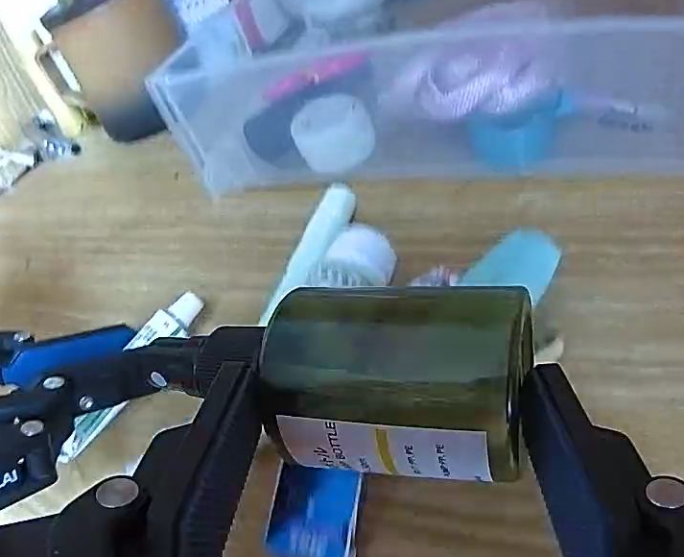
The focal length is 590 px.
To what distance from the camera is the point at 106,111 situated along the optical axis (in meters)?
0.39

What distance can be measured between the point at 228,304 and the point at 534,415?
0.18 m

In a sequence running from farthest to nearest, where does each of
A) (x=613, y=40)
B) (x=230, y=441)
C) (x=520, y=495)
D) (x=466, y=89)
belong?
(x=466, y=89) > (x=613, y=40) > (x=520, y=495) > (x=230, y=441)

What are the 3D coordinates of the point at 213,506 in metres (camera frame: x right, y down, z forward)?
(-0.020, 0.035, 0.085)

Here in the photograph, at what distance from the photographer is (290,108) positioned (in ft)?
0.84

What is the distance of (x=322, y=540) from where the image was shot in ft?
0.49

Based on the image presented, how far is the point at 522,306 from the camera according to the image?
0.11 meters

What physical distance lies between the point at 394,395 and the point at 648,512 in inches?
1.94

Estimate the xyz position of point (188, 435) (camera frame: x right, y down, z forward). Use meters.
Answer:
(-0.025, 0.026, 0.093)

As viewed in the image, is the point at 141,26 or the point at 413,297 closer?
the point at 413,297

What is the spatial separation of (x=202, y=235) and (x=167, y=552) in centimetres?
24.2

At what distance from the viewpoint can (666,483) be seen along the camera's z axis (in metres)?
0.07

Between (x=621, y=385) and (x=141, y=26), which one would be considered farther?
(x=141, y=26)

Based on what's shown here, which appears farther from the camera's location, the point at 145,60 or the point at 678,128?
the point at 145,60

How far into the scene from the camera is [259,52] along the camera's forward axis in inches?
13.55

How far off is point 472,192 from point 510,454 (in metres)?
0.17

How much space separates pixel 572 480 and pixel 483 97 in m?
0.17

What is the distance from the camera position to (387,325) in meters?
0.11

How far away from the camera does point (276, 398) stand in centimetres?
11.5

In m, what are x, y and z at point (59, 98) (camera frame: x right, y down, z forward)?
(-0.239, -0.145, 0.442)

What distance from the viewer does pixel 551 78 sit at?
7.96 inches

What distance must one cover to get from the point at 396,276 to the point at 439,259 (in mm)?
18

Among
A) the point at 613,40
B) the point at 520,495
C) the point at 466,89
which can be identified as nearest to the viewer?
the point at 520,495
